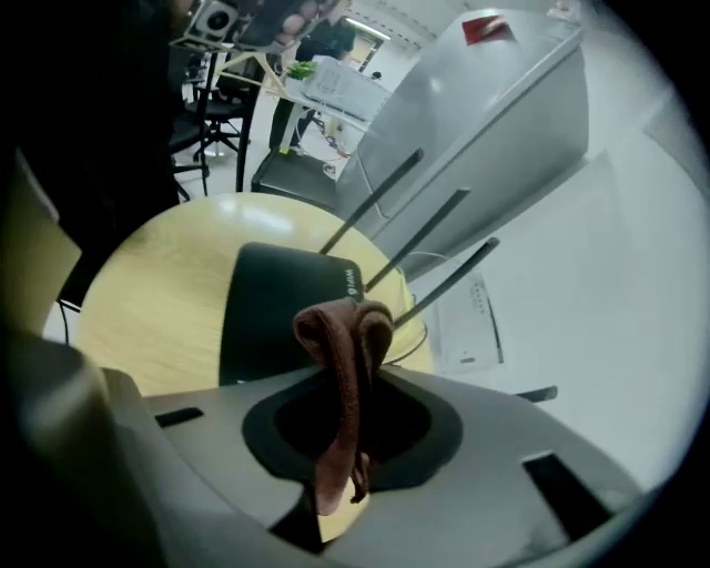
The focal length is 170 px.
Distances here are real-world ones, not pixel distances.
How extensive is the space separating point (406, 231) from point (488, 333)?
44.8 centimetres

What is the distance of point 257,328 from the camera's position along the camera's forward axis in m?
0.153

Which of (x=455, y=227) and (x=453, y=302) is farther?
(x=455, y=227)

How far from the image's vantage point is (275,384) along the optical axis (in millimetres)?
65

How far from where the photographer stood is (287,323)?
17.2 centimetres

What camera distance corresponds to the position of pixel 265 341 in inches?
5.99

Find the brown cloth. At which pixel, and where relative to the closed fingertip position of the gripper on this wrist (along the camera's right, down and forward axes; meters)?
(342,334), offset (0.000, -0.023, -0.019)

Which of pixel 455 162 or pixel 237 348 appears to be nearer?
pixel 237 348

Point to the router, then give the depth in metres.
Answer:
(272, 316), 0.166 metres

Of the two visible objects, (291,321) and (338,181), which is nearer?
(291,321)

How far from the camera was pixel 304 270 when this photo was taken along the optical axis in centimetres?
21.1

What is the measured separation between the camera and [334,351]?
8.7 cm

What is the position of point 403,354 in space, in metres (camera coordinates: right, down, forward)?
(0.088, 0.139, 0.289)

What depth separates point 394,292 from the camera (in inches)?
13.76

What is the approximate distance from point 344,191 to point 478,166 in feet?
1.841

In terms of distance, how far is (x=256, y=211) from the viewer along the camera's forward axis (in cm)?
26.1

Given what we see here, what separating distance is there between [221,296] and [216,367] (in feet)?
0.289

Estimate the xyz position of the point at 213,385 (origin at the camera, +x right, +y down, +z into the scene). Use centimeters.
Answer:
(-16.1, 12.0, 13.6)

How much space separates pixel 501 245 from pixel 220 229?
713 mm
